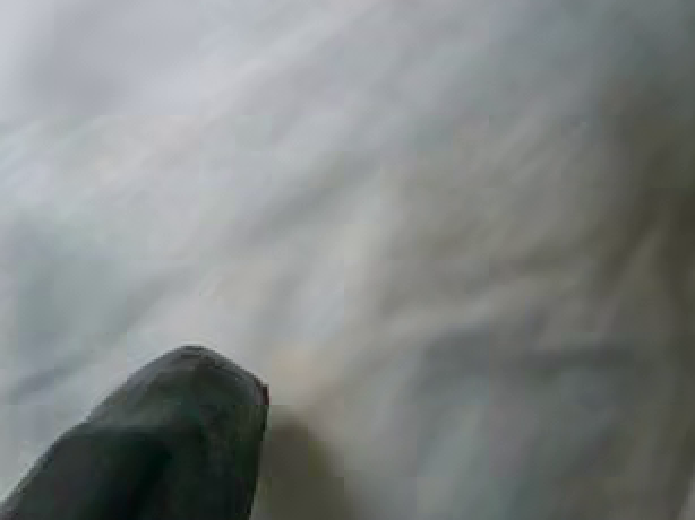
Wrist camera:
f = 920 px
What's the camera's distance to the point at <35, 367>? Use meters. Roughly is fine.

Approximately 0.12m.

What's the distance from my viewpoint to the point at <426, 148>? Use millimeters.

Approximately 123mm.

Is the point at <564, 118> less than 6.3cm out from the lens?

No.

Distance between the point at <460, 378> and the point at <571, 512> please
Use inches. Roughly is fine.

Approximately 1in.

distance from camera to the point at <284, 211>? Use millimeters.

Approximately 120mm.

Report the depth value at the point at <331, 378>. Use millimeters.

Approximately 111mm.

